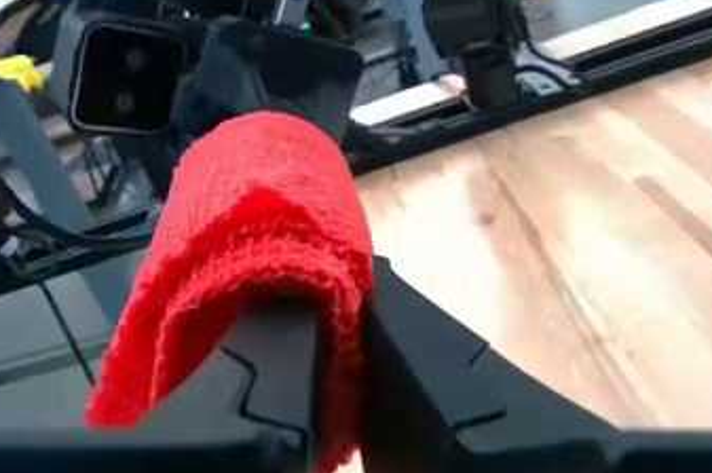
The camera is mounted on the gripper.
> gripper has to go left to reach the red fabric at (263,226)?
Yep
